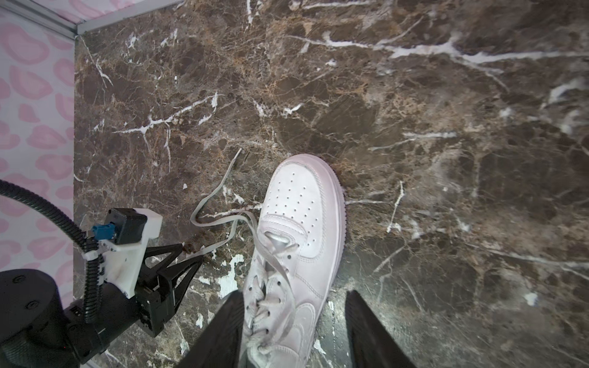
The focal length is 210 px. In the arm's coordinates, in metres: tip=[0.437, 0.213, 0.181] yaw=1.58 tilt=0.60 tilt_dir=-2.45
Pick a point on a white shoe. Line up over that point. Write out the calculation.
White shoe: at (301, 228)
Going straight down, the gripper lands at: (344, 230)
Offset right in the image ~ -0.036 m
Offset up in the image ~ 0.008 m
Image right, in the arm's axes = (cos(yaw), sin(yaw)) = (cos(1.58), sin(1.58)) = (-0.009, 1.000)
Image up, in the arm's axes = (-sin(yaw), cos(yaw)) = (-1.000, -0.009)
Move = offset right * image right + offset up * image up = -0.036 * (-0.009, 1.000) + 0.008 * (-1.000, -0.009) = (-0.008, -0.036) m
Target = tip + move = (0.437, 0.213) + (-0.008, -0.036) = (0.429, 0.177) m
Distance to move = sqrt((-0.008)**2 + (-0.036)**2) = 0.037 m
Lined up to begin with (within 0.02 m)? 0.037 >= 0.02, so no
